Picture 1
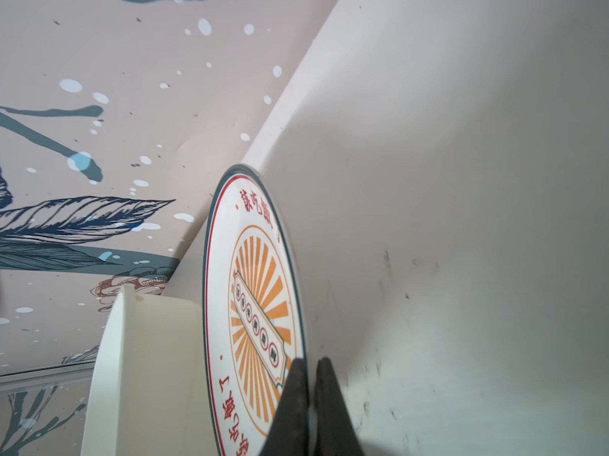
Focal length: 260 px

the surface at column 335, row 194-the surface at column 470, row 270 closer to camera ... The surface at column 470, row 270
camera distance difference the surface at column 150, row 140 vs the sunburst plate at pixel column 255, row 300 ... 11.9 centimeters
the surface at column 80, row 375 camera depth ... 78.1 centimeters
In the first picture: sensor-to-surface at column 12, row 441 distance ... 66.6 centimeters
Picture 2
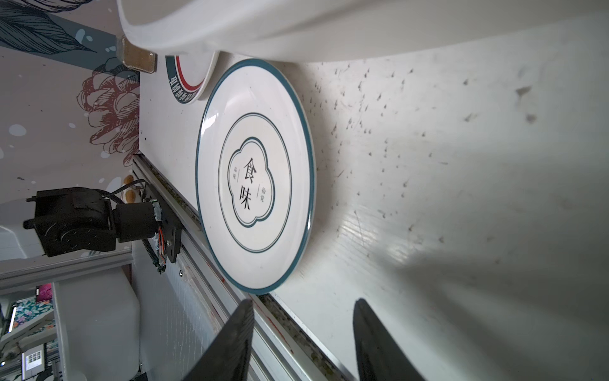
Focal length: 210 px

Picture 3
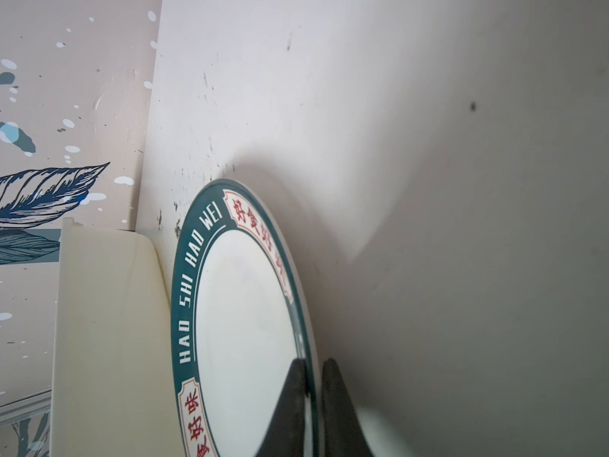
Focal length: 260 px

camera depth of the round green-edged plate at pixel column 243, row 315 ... 15.2 centimeters
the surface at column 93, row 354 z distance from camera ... 22.0 centimeters
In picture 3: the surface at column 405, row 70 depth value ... 7.5 centimeters
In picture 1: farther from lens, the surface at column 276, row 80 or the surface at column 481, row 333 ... The surface at column 276, row 80
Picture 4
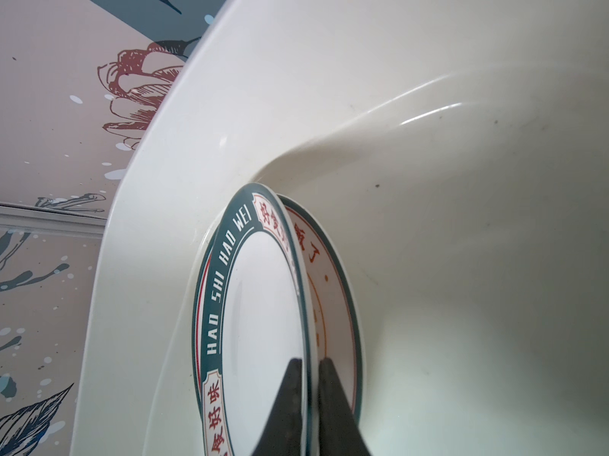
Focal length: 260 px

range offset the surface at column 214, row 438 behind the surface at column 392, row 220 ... 5.0 centimeters
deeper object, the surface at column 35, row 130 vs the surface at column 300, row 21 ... The surface at column 35, row 130
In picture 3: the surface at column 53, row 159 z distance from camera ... 38.6 centimeters
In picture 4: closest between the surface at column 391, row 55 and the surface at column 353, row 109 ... The surface at column 391, row 55
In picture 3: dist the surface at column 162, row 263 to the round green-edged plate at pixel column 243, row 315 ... 22.2 centimeters
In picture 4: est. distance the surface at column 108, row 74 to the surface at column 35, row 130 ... 16.4 centimeters
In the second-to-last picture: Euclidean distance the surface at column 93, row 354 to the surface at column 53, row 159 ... 31.7 centimeters
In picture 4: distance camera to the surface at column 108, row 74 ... 25.3 centimeters
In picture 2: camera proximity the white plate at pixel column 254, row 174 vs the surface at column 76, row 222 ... The white plate at pixel column 254, row 174
